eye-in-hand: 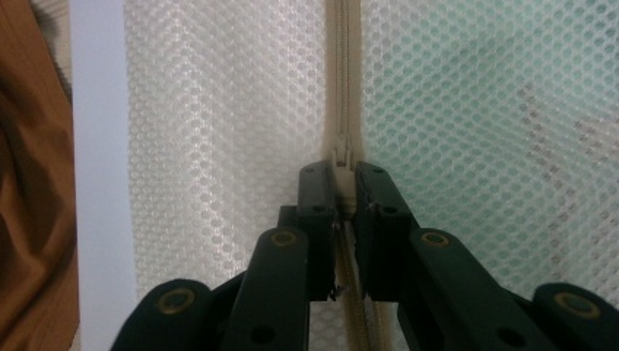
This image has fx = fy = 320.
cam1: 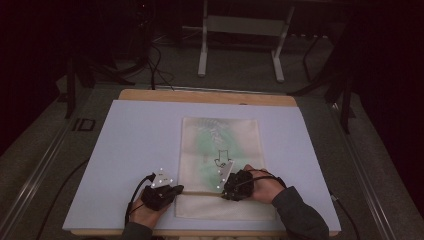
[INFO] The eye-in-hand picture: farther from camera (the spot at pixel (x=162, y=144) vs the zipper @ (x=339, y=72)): The spot at pixel (x=162, y=144)
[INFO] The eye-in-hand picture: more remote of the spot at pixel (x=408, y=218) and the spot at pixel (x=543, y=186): The spot at pixel (x=543, y=186)
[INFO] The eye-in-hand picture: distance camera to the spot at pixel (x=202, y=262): 4.6 inches
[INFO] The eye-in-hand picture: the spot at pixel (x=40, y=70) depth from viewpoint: 7.4 inches
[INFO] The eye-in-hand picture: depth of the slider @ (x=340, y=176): 3.8 inches
